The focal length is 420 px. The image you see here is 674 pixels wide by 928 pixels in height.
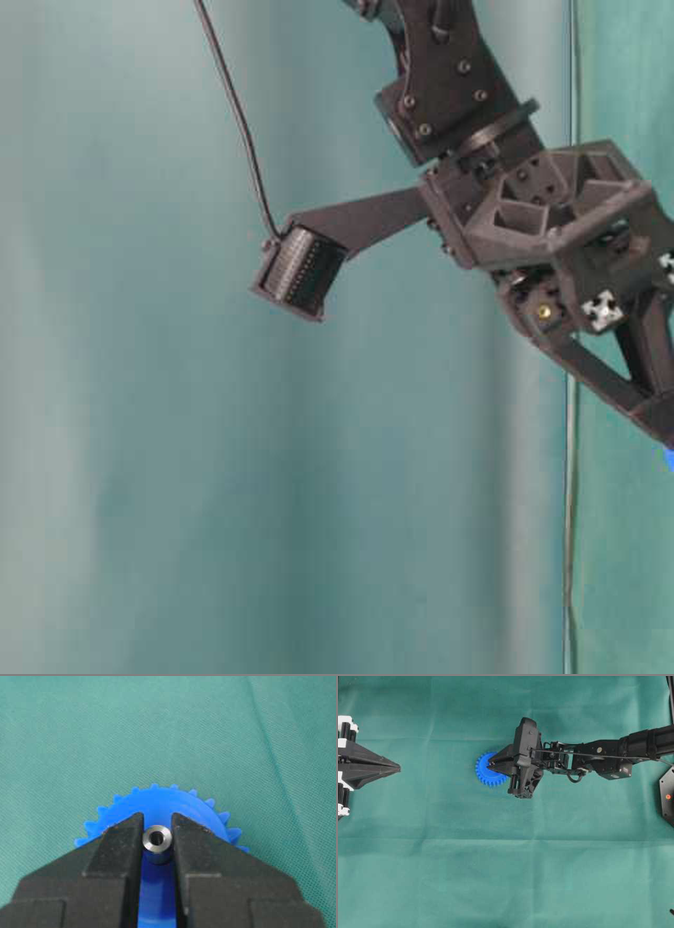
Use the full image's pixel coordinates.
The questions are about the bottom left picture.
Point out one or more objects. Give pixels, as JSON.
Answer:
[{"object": "shaft", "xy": [157, 842]}]

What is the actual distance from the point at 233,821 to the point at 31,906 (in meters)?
0.158

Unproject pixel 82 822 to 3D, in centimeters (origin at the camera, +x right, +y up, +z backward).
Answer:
(-4.6, -1.1, -22.4)

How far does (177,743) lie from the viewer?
250mm

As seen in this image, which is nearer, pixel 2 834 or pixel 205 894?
pixel 205 894

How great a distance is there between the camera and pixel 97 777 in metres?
0.238

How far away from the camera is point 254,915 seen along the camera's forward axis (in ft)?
0.261

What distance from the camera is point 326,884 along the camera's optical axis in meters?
0.210

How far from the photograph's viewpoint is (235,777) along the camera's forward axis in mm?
239

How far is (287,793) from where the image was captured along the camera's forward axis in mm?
235

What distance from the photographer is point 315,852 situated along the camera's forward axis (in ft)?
0.715

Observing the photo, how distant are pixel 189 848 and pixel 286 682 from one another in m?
0.196

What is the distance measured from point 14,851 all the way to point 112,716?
3.97 inches

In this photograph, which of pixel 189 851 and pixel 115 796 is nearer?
pixel 189 851

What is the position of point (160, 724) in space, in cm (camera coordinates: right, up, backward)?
(-0.4, 4.8, -25.6)

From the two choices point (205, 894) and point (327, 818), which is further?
point (327, 818)

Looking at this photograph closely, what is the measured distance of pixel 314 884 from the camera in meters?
0.210

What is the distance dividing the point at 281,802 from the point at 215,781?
3.8 cm
